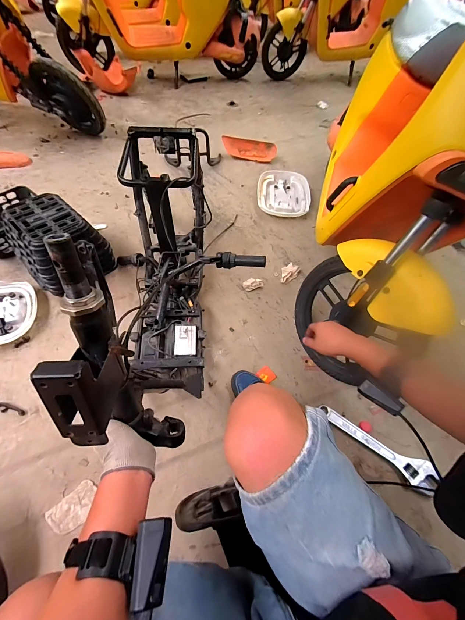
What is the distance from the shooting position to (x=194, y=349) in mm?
837

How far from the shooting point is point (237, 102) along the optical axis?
224.1 cm

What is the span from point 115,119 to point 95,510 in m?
2.434

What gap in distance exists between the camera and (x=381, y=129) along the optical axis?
0.927 meters

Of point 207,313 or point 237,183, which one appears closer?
point 207,313

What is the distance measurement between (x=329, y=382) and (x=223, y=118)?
2.155 m

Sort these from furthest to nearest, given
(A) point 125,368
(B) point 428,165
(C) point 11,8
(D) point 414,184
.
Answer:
(C) point 11,8 → (D) point 414,184 → (B) point 428,165 → (A) point 125,368

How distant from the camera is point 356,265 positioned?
0.683 m

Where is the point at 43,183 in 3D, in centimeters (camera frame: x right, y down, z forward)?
(-105.7, -70.9, 142.4)

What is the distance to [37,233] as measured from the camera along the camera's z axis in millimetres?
873

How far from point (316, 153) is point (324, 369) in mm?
1487

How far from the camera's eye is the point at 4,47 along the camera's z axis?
1322mm

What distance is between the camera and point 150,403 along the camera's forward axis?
804mm

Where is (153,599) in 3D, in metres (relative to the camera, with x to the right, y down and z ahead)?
(-0.078, 0.286, 0.251)

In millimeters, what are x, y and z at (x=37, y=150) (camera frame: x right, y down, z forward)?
(-1226, -1004, 1603)

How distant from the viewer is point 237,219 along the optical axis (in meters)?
1.323

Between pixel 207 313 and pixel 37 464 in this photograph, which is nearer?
pixel 37 464

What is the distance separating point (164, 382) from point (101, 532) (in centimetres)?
24.7

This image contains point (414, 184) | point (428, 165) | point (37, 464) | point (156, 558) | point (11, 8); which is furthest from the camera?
point (11, 8)

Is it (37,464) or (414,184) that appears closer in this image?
(414,184)

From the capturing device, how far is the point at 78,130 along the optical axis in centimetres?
175.3

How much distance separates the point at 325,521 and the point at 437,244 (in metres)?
0.706

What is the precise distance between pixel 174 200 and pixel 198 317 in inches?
30.22
